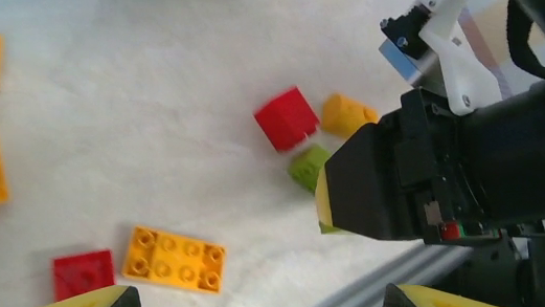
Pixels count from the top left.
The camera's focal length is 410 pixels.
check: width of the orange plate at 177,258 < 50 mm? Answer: Yep.
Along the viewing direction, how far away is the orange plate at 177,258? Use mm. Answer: 260 mm.
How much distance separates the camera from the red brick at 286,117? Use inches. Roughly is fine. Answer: 13 in.
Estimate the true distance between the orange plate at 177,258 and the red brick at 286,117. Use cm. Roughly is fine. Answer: 14 cm.
